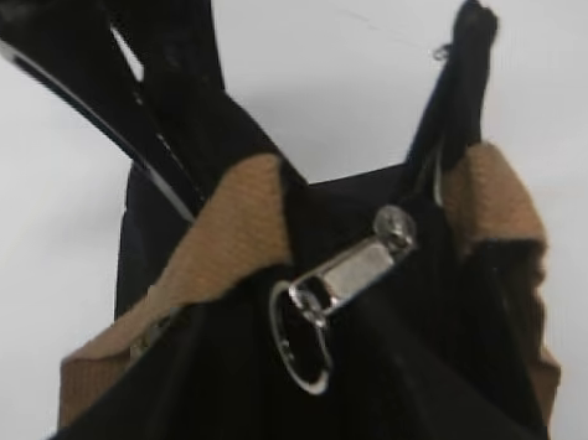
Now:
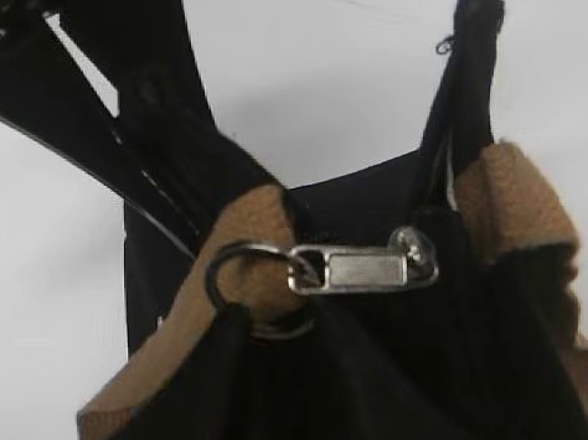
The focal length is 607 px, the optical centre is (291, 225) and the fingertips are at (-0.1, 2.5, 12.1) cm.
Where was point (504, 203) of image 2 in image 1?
[482, 197]
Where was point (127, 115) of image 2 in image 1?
[149, 79]
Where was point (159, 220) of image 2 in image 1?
[168, 182]
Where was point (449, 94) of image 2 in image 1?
[444, 97]
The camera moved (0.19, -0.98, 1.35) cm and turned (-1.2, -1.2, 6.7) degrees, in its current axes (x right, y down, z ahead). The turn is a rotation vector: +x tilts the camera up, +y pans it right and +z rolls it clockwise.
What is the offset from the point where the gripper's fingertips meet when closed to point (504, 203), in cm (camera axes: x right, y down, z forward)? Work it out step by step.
Same point in image 1: (482, 197)
Lens distortion: small
Without the rotation = (482, 197) rotated by (1.2, 1.2, -6.7) degrees = (491, 161)
Parallax in y = 161 - 203 = -42 px
Pixels from centre = 161 - 225 = -64 px
Depth = (focal length × move down - pixels from centre × move ahead) / parallax = (607 × (-0.98) - (-64) × 1.35) / (-42) = (-594.86 - (-86.4)) / (-42) = -508.46 / (-42) = 12.1 cm
Right of the camera = (x - centre x) × depth / focal length = (504 - 291) × 12.1 / 607 = 4.2 cm
Down from the camera = (y - centre y) × depth / focal length = (203 - 225) × 12.1 / 607 = -0.4 cm
From the fingertips = (right, down, depth) - fingertips = (4.2, -0.4, 12.1) - (-0.1, 2.5, 12.1) = (4.3, -2.9, 0.0) cm
Would the fingertips close on that exact spot? no
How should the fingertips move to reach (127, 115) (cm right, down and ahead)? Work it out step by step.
Same point in image 1: (149, 79)
Lens distortion: small
Without the rotation = (149, 79) rotated by (1.2, 1.2, -6.7) degrees = (145, 83)
Parallax in y = 83 - 115 = -32 px
Pixels from centre = 83 - 225 = -142 px
Depth = (focal length × move down - pixels from centre × move ahead) / parallax = (607 × (-0.98) - (-142) × 1.35) / (-32) = (-594.86 - (-191.7)) / (-32) = -403.16 / (-32) = 12.6 cm
Right of the camera = (x - centre x) × depth / focal length = (127 - 291) × 12.6 / 607 = -3.4 cm
Down from the camera = (y - centre y) × depth / focal length = (115 - 225) × 12.6 / 607 = -2.3 cm
From the fingertips = (right, down, depth) - fingertips = (-3.4, -2.3, 12.6) - (-0.1, 2.5, 12.1) = (-3.3, -4.8, 0.5) cm
Would the fingertips close on that exact spot? no
